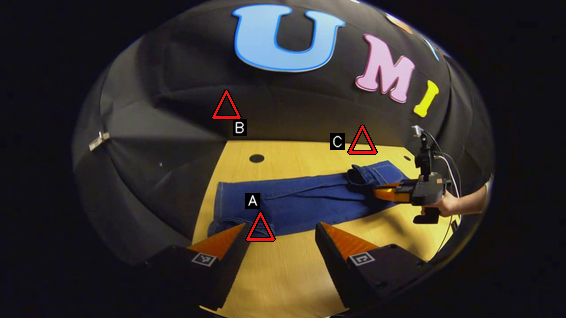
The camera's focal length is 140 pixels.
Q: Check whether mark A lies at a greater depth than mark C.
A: No
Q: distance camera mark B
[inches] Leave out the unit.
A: 16.1
